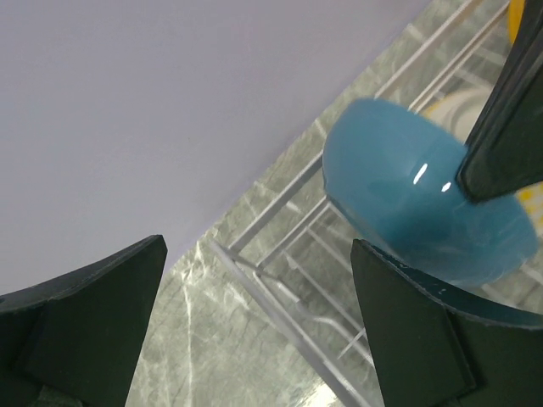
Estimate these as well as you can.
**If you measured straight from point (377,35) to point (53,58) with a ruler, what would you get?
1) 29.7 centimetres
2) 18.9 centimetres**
1

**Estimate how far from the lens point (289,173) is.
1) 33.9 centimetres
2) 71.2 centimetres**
1

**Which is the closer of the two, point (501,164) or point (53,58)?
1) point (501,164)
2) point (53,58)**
1

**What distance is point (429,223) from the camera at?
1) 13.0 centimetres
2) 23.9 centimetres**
1

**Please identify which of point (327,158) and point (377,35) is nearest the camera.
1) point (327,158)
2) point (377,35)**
1

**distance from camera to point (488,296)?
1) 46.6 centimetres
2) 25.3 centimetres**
2

